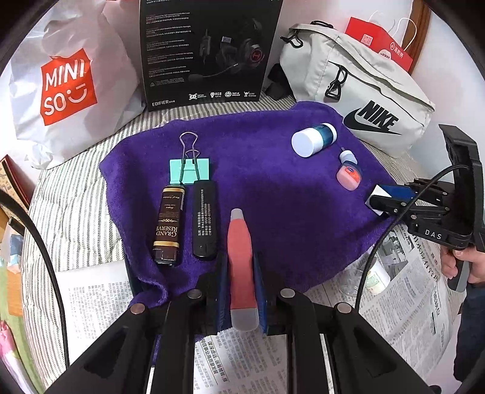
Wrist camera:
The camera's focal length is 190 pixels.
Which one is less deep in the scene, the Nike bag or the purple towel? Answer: The purple towel
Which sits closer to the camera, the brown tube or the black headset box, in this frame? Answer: The brown tube
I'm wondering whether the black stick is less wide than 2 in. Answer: Yes
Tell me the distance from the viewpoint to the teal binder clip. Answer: 7.2 in
